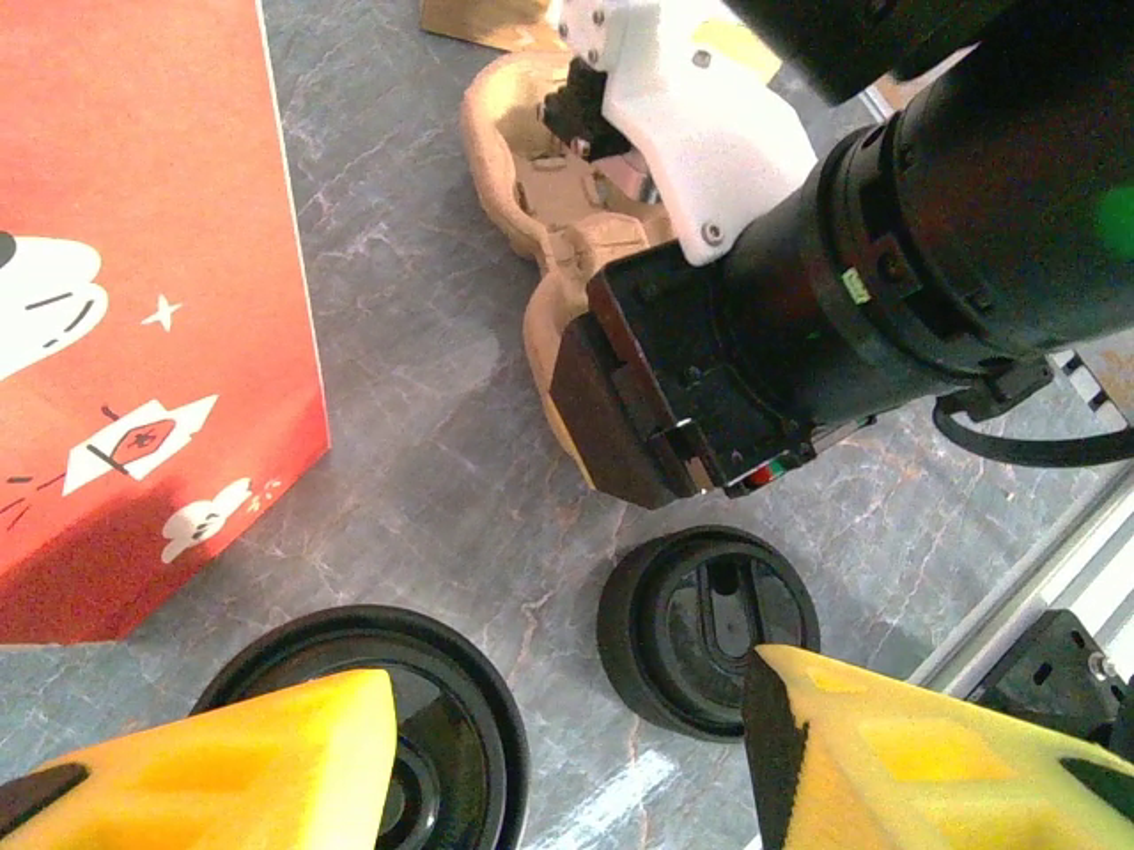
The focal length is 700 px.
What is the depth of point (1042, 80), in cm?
10.3
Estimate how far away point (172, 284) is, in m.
0.12
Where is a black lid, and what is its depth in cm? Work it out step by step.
Pixel: (702, 594)
Opposite edges: (631, 707), (770, 545)
Span in pixels = √((770 - 631)² + (707 - 545)²) = 213 px
True span ≈ 9.1 cm
Distance from the camera = focal length × true span / span in pixels = 700 × 9.1 / 213 = 29.9 cm
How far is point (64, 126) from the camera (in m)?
0.09
